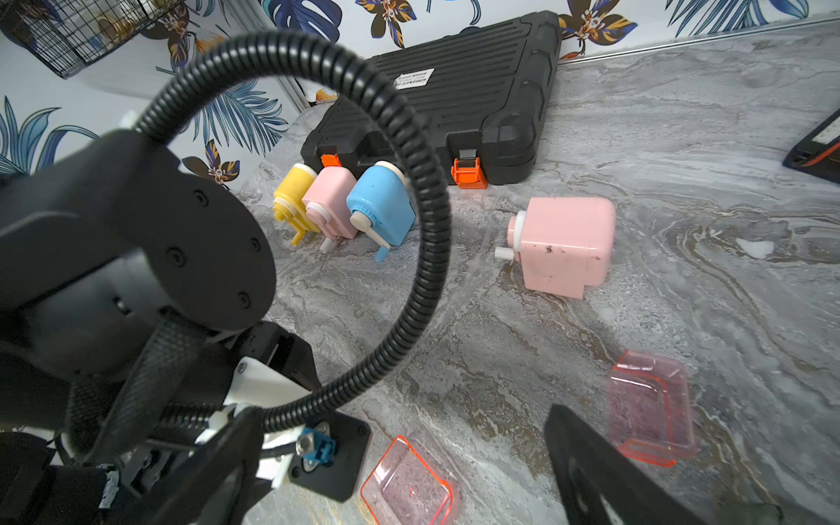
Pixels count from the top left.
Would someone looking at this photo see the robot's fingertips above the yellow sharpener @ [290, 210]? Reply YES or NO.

NO.

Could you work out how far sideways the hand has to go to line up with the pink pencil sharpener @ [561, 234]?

0.118 m right.

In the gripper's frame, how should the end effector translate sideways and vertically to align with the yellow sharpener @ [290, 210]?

0.173 m left; 0.046 m down.

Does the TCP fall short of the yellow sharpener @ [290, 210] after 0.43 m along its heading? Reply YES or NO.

NO.

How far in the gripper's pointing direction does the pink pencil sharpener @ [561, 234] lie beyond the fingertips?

About 0.150 m.

